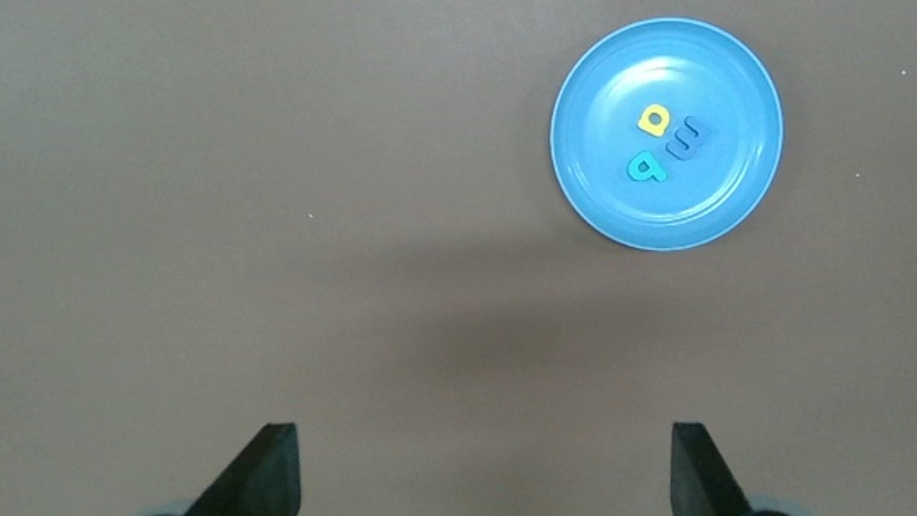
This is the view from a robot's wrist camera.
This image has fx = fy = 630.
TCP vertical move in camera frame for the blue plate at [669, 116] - up
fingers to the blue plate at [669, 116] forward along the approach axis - 397 mm
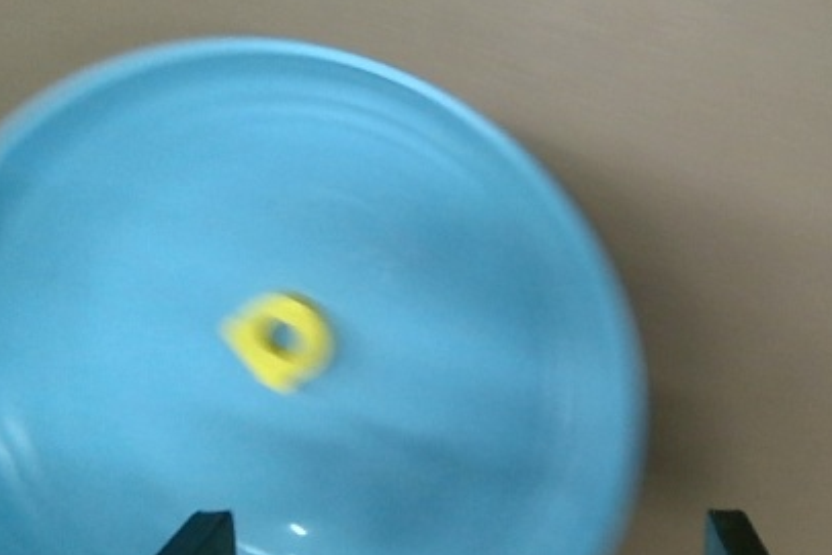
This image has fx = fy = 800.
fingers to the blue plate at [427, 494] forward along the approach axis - 70 mm
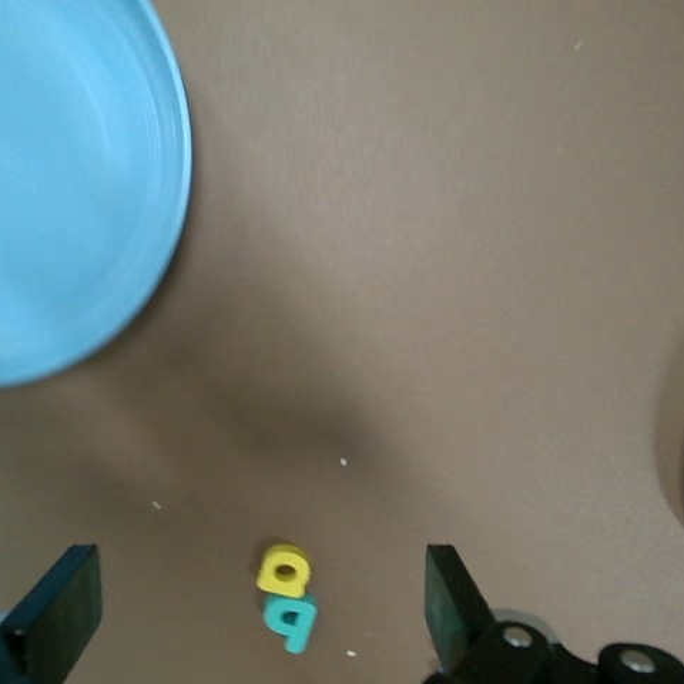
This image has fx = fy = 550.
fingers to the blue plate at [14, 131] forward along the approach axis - 79 mm
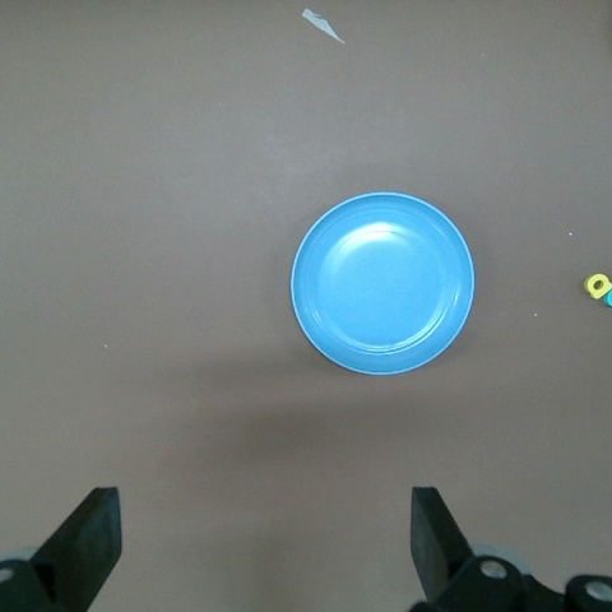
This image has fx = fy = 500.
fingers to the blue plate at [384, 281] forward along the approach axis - 392 mm
